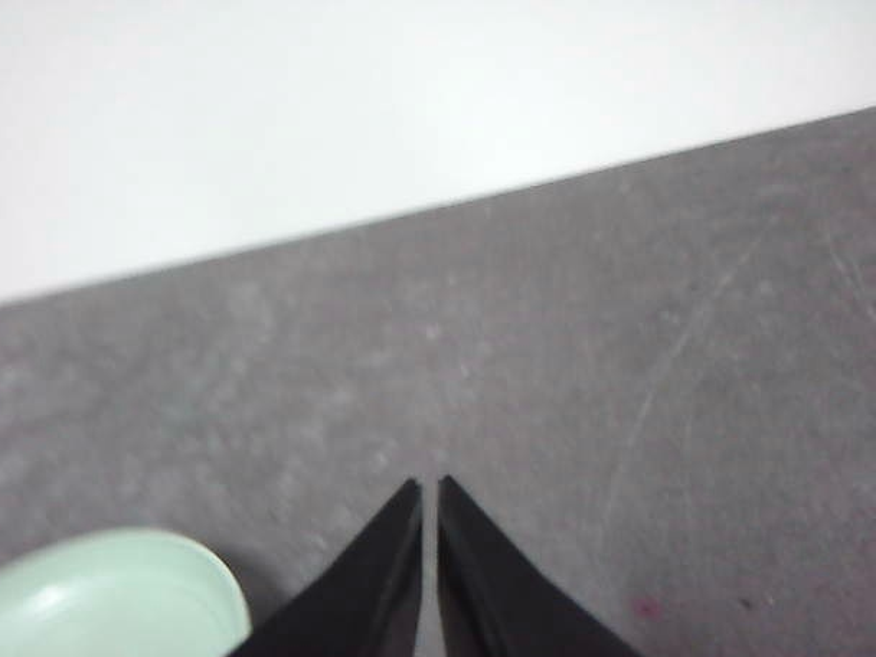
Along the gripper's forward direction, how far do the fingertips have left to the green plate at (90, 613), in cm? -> Looks like 14.7 cm.
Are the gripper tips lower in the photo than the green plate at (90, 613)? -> No.
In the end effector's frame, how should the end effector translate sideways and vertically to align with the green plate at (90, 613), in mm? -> Shift 166 mm to the left and 167 mm down.
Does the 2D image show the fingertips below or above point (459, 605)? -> In the 2D image, the fingertips are above point (459, 605).
